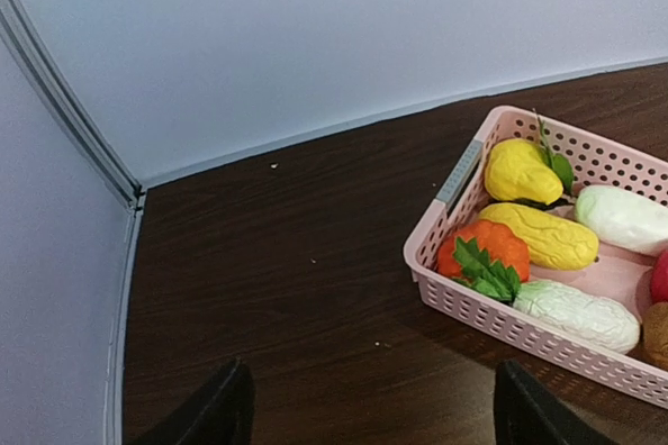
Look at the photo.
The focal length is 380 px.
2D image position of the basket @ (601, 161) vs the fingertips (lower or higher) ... higher
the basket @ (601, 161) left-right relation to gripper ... right
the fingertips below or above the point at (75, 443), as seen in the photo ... above
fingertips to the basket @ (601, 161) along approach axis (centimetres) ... 25.3
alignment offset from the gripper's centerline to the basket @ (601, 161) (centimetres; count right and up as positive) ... 23.0, -2.7
